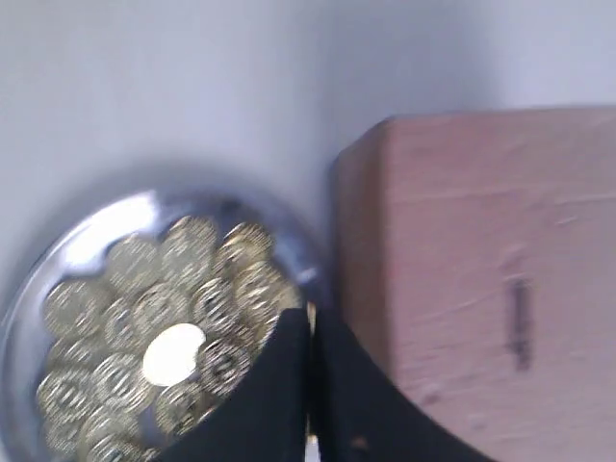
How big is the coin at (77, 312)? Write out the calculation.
True span ≈ 3.3 cm
Edges: (77, 280), (77, 336)
Apparent span = 336 − 280 = 56 px
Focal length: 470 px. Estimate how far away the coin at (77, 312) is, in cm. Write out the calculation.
Distance from the camera = focal length × true span ÷ apparent span = 470 × 3.3 ÷ 56 = 27.7 cm
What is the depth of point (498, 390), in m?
0.225
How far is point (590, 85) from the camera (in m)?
0.371
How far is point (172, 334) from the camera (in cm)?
29.5
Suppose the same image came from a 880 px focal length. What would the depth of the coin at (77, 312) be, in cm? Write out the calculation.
Distance from the camera = focal length × true span ÷ apparent span = 880 × 3.3 ÷ 56 = 51.9 cm
